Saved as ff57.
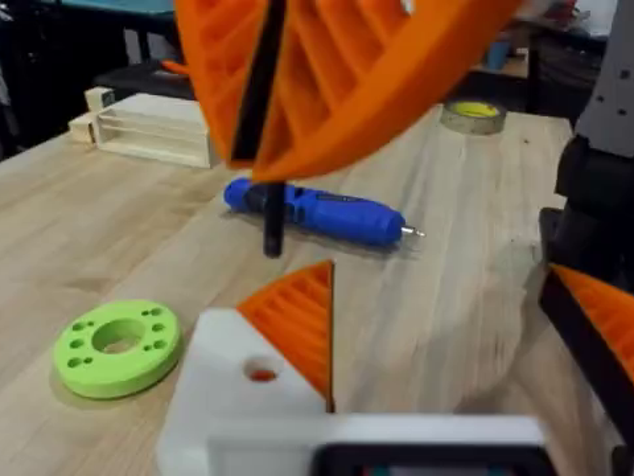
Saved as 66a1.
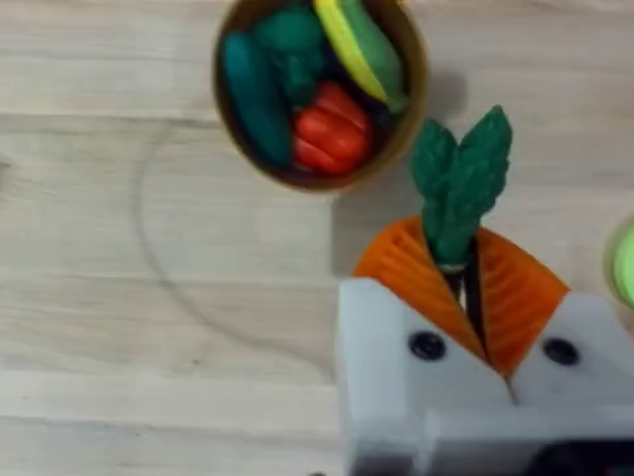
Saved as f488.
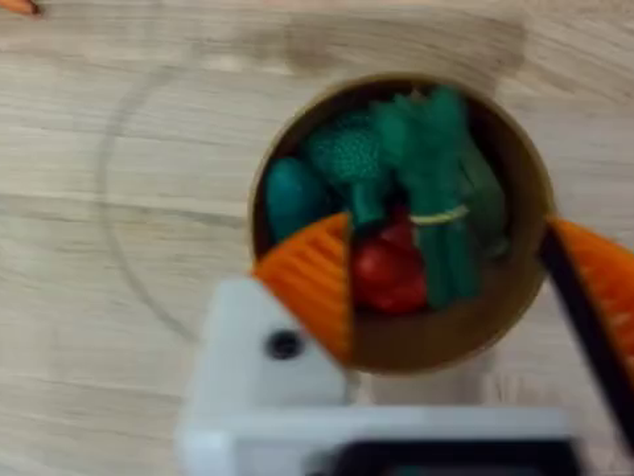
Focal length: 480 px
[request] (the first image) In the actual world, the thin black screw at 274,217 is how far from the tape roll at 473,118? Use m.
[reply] I'd say 0.748 metres.
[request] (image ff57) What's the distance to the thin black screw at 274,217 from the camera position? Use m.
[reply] The thin black screw at 274,217 sits about 0.120 metres away.
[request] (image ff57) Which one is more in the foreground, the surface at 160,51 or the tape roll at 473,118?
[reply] Pretty sure it's the tape roll at 473,118.
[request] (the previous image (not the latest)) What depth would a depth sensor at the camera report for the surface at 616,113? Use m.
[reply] The camera is 0.409 metres from the surface at 616,113.
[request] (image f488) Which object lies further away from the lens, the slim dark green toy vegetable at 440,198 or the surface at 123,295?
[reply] My answer is the surface at 123,295.
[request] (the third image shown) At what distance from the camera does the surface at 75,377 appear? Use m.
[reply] Its depth is about 0.341 metres.
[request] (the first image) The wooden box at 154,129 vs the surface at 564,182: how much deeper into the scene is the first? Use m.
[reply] Approximately 0.245 metres.
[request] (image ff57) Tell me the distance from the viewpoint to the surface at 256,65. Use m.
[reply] It's about 0.120 metres away.
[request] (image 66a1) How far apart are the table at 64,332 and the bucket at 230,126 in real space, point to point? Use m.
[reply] About 0.254 metres, straight-line.
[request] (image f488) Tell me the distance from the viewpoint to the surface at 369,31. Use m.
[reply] Looks like 0.314 metres.
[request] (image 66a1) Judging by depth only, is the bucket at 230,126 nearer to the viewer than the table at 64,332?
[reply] yes
